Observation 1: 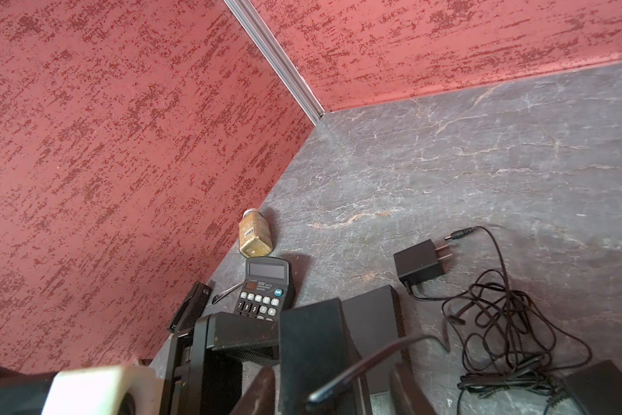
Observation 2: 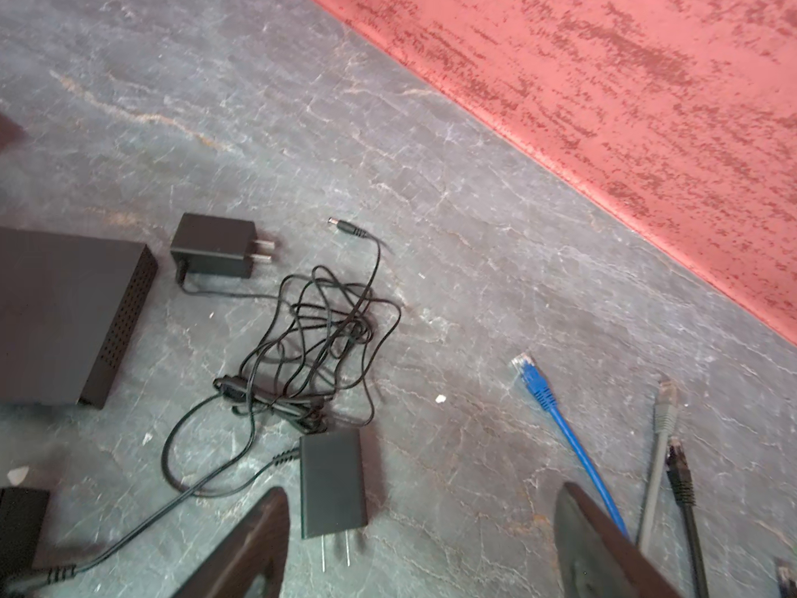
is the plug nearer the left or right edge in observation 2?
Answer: left
